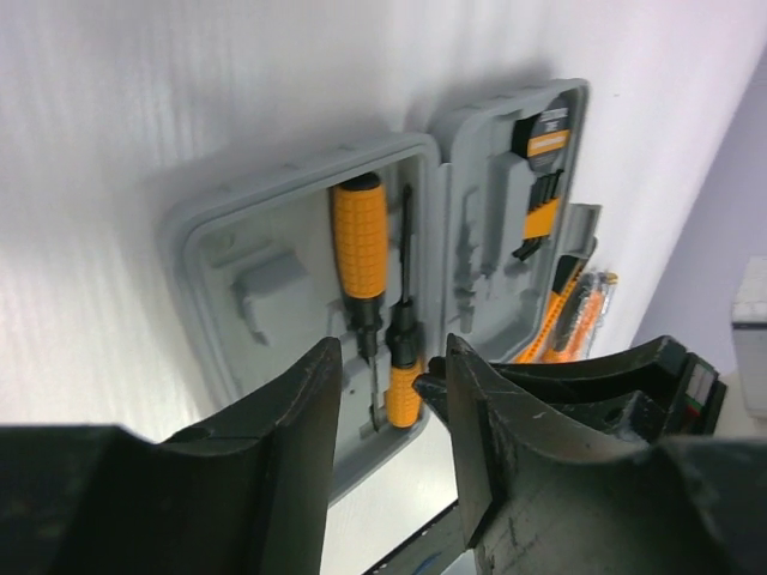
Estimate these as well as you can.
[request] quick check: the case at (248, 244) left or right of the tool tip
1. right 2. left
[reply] 2
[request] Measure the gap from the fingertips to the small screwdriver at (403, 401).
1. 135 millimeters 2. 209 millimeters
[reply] 1
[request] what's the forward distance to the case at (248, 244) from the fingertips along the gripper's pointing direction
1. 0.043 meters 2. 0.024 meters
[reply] 1
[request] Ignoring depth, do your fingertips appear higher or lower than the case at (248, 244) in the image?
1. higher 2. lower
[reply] 2
